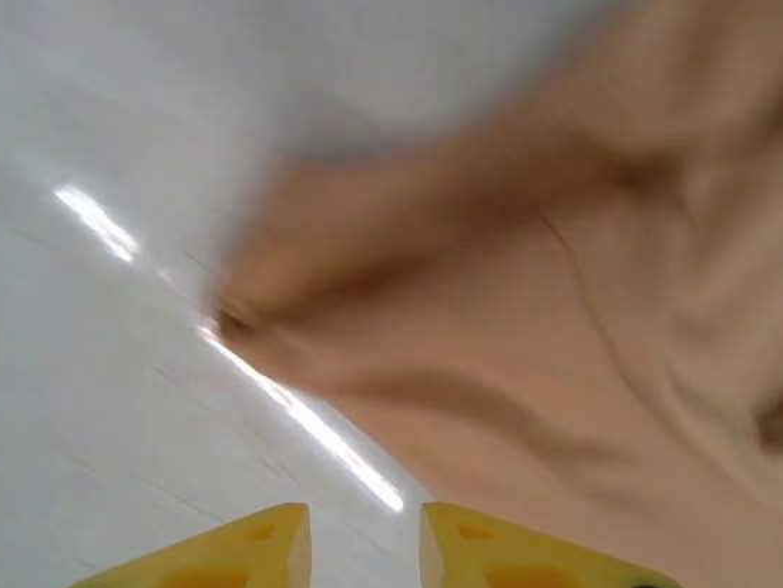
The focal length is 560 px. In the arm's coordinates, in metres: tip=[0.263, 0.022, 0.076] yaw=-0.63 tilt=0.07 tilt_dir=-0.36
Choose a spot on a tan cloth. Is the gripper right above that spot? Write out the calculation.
Tan cloth: pixel (573, 369)
Where the gripper would land: (346, 354)
Offset right in the picture ≈ 0.063 m
Offset up in the picture ≈ -0.008 m
Picture right, in the arm's axes = (cos(yaw), sin(yaw)) = (cos(-0.63), sin(-0.63)) = (0.808, -0.589)
Picture up, in the arm's axes = (-sin(yaw), cos(yaw)) = (0.589, 0.808)
Move = offset right × picture right + offset up × picture up = 0.063 × (0.808, -0.589) + (-0.008) × (0.589, 0.808) = (0.046, -0.044) m
New position = tip + move = (0.263, 0.022) + (0.046, -0.044) = (0.309, -0.022) m
Distance to move = √(0.046² + (-0.044)²) = 0.064 m
Lined up (within 0.02 m)? 0.064 ≥ 0.02, so no
